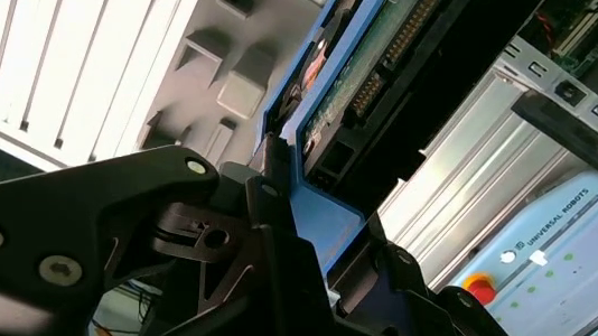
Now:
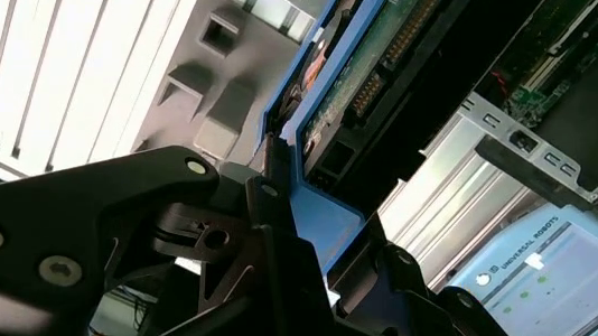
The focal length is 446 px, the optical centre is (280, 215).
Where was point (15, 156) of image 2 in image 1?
[23, 129]
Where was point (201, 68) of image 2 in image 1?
[219, 34]
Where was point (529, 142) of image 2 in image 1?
[576, 94]
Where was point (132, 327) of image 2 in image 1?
[137, 320]
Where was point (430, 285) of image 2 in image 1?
[451, 264]
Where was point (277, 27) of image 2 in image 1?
out of view
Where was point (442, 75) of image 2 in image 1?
moved
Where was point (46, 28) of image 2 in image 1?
out of view
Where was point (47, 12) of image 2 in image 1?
out of view
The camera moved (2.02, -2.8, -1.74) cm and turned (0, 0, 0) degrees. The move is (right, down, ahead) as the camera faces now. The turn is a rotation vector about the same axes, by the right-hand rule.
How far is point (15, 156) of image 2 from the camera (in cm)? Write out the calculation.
Match in image 1: (23, 129)
Lens distortion: small
With the camera's turn undone = (23, 129) rotated by (0, 0, 0) degrees = (23, 129)
Parallax in y = 129 - 156 = -27 px
Pixels from centre = 129 - 215 = -86 px
Depth = (focal length · move down - pixels from centre · move ahead) / parallax = (446 · (-2.8) - (-86) · (-1.74)) / (-27) = (-1248.8 - 149.64) / (-27) = -1398.44 / (-27) = 51.8 cm
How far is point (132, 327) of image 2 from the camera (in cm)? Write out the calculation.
Match in image 1: (137, 320)
Lens distortion: small
With the camera's turn undone = (137, 320) rotated by (0, 0, 0) degrees = (137, 320)
Parallax in y = 320 - 327 = -7 px, too small to triangulate
Depth ≈ 154.4 cm
